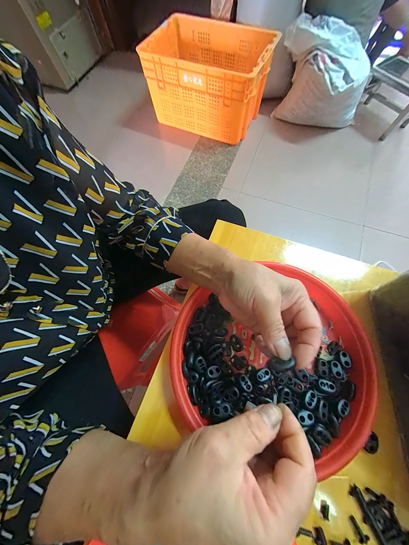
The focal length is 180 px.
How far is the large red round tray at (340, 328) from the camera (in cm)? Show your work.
Endpoints: (318, 278), (320, 482)
Real size ≈ 25.8 cm
Apparent size = √((320 − 318)² + (482 − 278)²) = 204 px
Distance from the camera = focal length × real size / apparent size = 180 × 25.8 / 204 = 22.8 cm
